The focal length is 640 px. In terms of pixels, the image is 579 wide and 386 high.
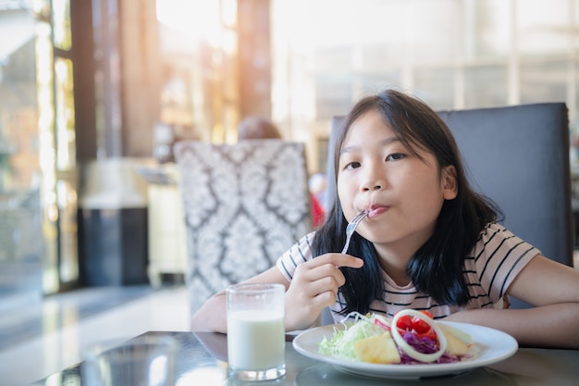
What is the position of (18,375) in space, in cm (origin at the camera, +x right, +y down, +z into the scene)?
(-113, 76, 269)

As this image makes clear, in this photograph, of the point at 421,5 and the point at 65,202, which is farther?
the point at 421,5

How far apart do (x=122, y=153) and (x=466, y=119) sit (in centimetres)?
439

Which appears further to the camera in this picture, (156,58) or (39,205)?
(156,58)

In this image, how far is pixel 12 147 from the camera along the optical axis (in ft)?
14.7

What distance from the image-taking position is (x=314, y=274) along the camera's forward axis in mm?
788

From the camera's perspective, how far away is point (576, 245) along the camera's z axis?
3.57 metres

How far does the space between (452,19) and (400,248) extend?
316 inches

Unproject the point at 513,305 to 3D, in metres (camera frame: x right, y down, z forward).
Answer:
(0.45, 0.23, 1.30)

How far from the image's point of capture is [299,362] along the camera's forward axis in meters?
0.72

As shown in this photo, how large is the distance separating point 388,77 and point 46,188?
16.5 feet

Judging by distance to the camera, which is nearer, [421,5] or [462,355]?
[462,355]

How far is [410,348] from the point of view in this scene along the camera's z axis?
64 cm

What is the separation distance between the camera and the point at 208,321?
0.97 metres

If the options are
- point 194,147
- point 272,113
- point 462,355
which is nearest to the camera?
point 462,355

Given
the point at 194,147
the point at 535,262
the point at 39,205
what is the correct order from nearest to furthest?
the point at 535,262, the point at 194,147, the point at 39,205

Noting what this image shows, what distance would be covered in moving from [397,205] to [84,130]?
472 cm

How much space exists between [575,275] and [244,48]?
7272 mm

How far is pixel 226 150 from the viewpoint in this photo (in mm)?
2457

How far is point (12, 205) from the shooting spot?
4473 mm

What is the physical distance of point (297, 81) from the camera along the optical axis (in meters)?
8.57

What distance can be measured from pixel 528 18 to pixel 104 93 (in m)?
5.54

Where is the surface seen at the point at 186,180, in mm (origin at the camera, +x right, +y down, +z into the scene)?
(-398, -46, 2482)
